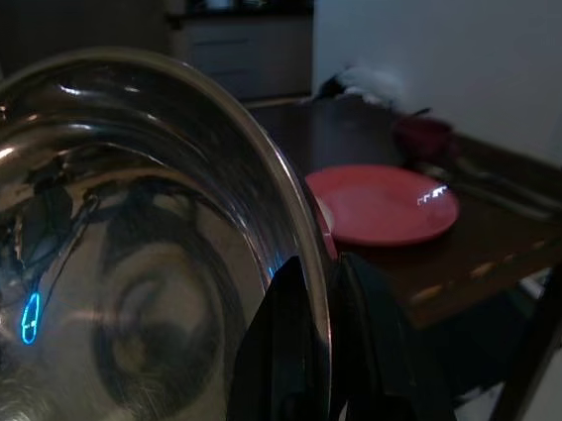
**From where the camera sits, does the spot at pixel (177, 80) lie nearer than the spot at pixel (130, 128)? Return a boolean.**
true

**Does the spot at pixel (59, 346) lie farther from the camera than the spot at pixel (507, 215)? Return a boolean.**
false

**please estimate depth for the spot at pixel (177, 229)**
0.139 m

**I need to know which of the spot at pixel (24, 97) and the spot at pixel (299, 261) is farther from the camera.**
the spot at pixel (24, 97)

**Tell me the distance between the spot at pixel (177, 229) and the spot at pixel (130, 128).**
0.038 m

